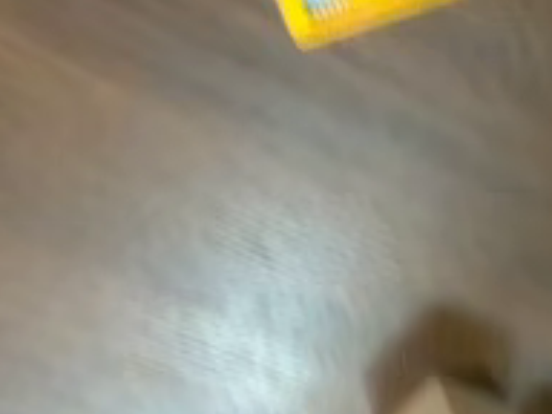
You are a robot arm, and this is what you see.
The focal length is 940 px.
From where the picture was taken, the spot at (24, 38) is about 18.3 cm away.
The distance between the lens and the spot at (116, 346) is 23.3 cm.
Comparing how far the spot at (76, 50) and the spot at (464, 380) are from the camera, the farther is the spot at (464, 380).
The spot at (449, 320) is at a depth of 25.0 cm.
